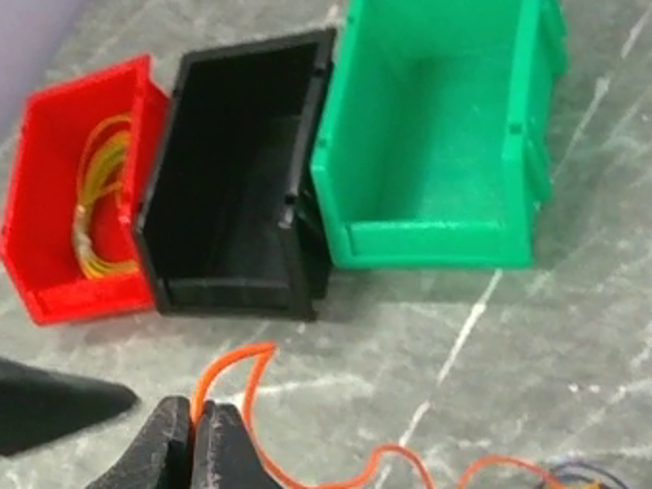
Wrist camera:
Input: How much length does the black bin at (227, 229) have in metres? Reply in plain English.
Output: Around 0.181 m long.
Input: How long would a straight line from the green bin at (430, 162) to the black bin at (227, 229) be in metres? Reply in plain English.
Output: It's about 0.153 m.
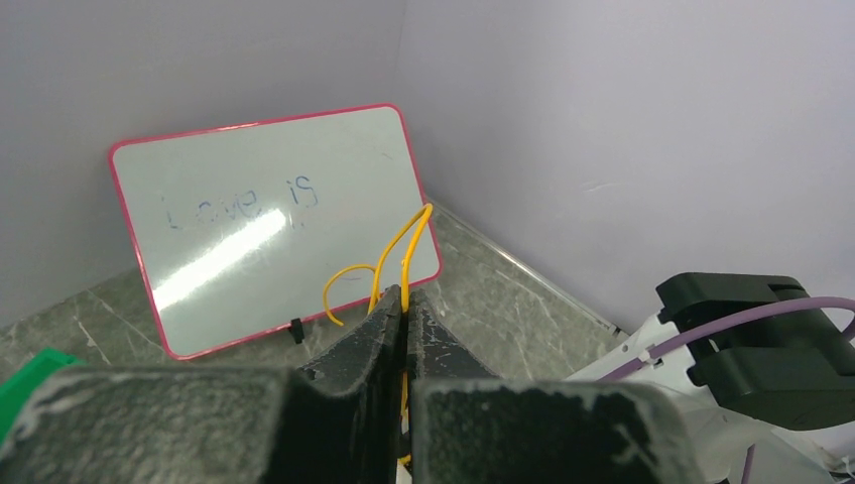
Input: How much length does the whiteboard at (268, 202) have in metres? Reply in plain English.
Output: Around 0.416 m long.
